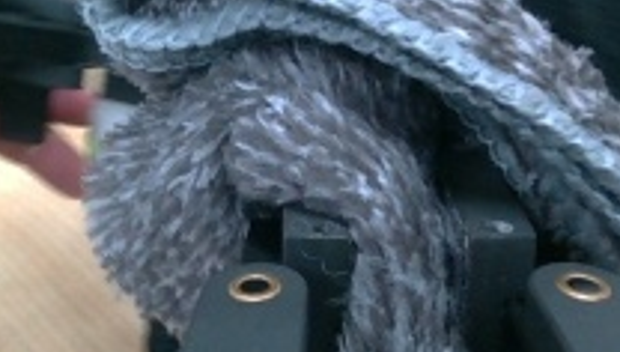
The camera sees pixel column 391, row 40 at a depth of 76 mm.
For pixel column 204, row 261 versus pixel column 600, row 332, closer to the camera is pixel column 600, row 332.
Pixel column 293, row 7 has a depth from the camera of 79 mm.
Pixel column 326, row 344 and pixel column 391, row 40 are 37 mm apart.
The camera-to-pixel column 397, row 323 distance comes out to 75 mm.
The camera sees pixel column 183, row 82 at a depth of 91 mm.
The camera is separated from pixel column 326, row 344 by 79 mm.
